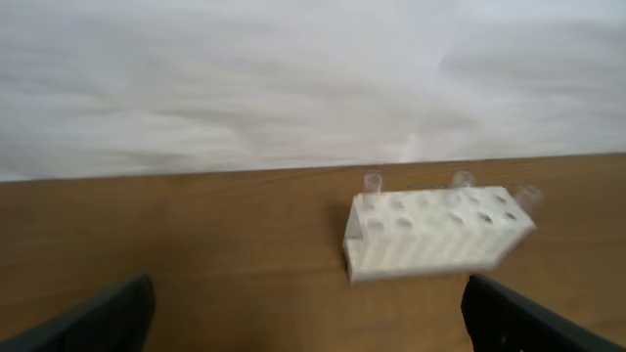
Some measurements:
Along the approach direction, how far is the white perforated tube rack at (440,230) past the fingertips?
Around 20.4 cm to go.
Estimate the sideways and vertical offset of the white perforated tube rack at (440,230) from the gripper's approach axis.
To line the gripper up with the white perforated tube rack at (440,230) in its own frame, it should move 13.4 cm to the right and 12.2 cm down.
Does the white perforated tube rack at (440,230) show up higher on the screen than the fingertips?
Yes.
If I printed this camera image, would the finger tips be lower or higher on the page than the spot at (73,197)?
In the camera image, the finger tips appear lower than the spot at (73,197).
